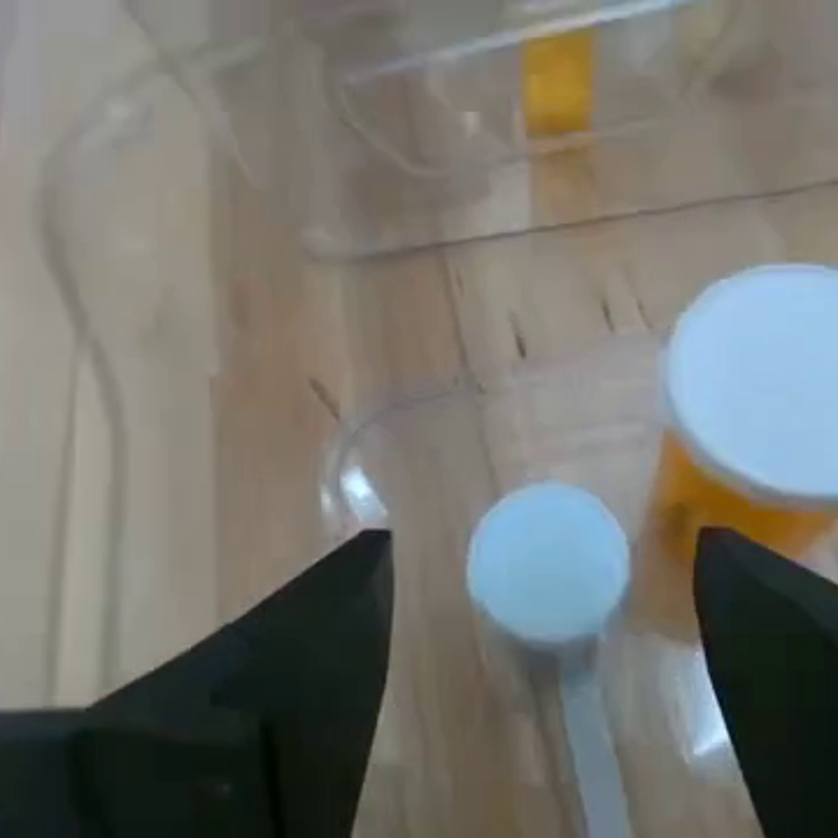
Query: Fingertips to the round white cap seen at (548, 555), what's the distance? No need to be exact.
Result: 3 cm.
